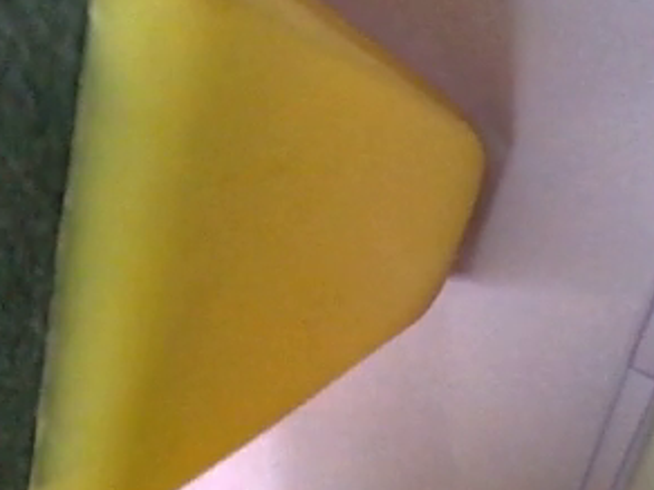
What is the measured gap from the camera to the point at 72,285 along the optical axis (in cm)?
4.2

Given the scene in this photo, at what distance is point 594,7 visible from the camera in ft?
0.221

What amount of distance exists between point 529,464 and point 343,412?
1.8 centimetres

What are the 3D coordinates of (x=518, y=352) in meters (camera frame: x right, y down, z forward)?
(0.016, 0.009, 0.073)

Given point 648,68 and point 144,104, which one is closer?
point 144,104

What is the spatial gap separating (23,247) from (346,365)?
0.095 ft

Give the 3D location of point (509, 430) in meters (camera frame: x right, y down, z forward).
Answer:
(0.015, 0.016, 0.074)

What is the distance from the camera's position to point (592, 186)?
69mm

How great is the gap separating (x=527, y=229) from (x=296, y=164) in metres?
0.030

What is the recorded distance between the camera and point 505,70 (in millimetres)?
71

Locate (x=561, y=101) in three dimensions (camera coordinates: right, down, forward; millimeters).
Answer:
(18, -11, 69)

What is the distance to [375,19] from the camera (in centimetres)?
7.7

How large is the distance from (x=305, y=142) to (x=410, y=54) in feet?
0.101

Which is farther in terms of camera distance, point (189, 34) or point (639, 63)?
point (639, 63)

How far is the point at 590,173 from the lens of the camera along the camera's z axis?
6.9cm

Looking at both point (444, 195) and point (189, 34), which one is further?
point (444, 195)

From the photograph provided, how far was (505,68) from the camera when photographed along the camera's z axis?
0.234 ft

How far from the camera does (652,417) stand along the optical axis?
0.068m

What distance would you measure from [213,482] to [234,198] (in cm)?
5.7

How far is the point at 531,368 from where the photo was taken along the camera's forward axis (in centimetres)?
7.3
